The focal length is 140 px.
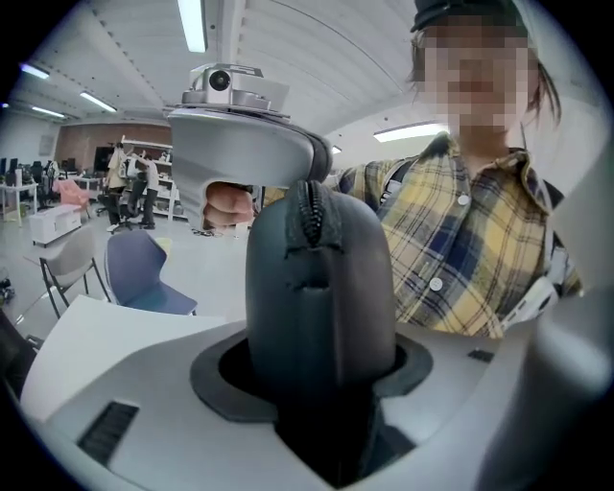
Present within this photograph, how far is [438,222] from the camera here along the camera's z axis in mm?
178

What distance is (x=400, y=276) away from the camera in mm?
199

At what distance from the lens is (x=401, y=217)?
23.3 cm

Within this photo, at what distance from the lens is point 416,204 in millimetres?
216

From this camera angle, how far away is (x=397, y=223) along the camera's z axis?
0.773ft

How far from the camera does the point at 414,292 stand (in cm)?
17.3

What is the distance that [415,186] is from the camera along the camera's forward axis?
0.227 m

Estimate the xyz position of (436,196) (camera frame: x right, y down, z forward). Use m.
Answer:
(0.213, -0.082, 0.189)

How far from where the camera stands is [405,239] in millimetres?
216
